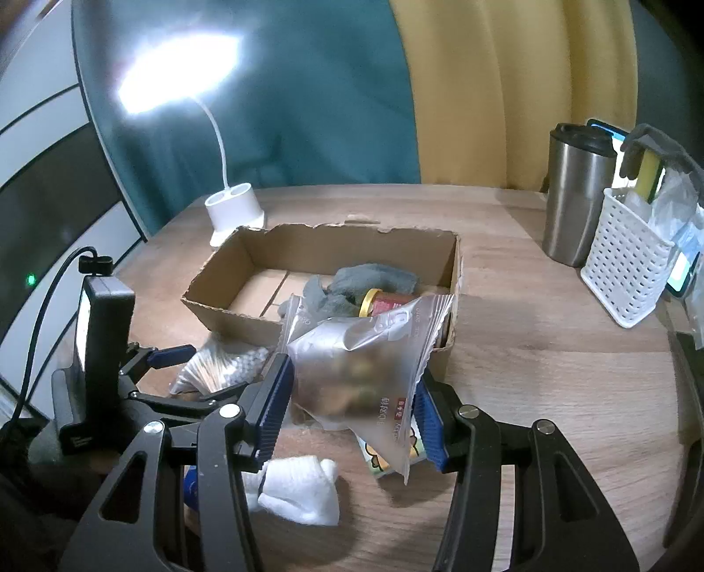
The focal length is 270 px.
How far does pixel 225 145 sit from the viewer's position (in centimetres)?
51.4

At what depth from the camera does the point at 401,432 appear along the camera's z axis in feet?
0.330

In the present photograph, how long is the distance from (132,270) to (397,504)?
63.0cm

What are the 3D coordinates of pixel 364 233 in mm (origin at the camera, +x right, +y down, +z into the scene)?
(16, -54, 260)

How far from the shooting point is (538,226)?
12.62 inches

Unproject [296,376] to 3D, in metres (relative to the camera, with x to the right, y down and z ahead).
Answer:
(-0.023, 0.039, 0.114)

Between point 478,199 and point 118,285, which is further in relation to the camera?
point 478,199

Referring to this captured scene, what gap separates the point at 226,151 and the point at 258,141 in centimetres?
10.0

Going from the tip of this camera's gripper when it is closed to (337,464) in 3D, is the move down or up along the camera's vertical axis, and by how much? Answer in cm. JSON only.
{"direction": "down", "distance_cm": 9.2}

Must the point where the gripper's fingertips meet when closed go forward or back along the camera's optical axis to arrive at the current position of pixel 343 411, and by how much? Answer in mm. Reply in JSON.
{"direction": "back", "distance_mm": 21}

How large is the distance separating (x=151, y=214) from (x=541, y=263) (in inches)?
32.37

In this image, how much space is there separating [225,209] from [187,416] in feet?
1.195

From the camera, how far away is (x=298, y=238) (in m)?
0.294

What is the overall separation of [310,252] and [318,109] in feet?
0.985

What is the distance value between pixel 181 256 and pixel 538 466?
54.5cm

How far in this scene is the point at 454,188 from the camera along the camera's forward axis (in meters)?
0.441

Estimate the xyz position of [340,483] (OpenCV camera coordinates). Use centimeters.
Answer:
(-0.6, 13.9, 15.7)

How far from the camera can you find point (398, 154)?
0.445 m

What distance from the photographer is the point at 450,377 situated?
203 millimetres

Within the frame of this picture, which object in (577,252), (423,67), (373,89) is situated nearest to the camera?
(577,252)

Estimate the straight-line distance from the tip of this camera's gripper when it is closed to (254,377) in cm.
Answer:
13.6

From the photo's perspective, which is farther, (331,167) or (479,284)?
(331,167)

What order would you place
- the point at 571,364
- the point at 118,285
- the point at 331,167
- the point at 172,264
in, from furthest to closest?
1. the point at 331,167
2. the point at 172,264
3. the point at 571,364
4. the point at 118,285

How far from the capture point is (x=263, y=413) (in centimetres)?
7.6

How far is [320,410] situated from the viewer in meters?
0.112

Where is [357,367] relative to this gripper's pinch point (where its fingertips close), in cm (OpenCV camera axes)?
(0.3, -0.5, -2.2)

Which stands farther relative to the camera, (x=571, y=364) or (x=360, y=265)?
(x=360, y=265)
